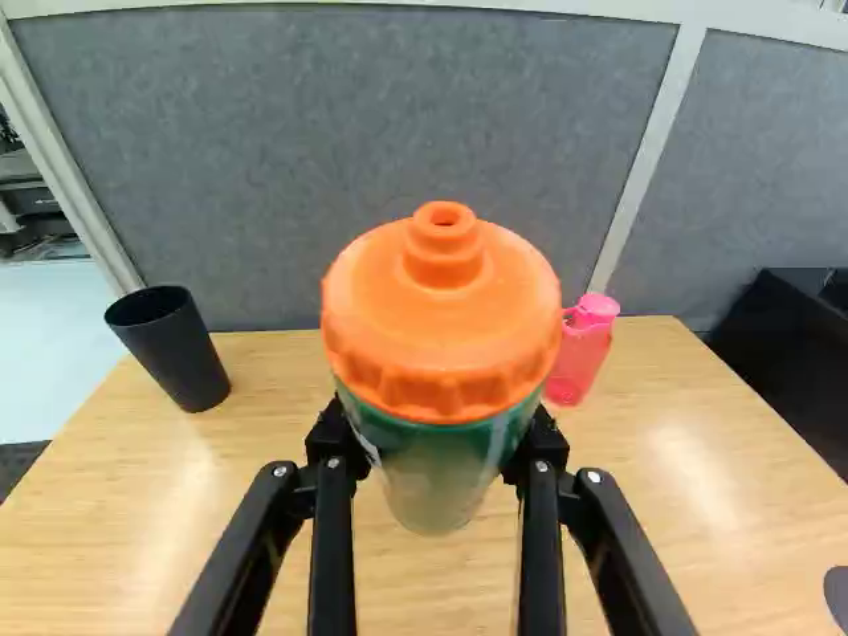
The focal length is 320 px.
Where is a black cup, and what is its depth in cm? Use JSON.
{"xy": [157, 321], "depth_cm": 34.4}
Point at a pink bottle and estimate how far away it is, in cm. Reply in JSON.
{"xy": [587, 323], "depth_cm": 38.4}
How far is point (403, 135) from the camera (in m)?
0.44
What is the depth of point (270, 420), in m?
0.44
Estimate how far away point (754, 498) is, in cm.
37.0
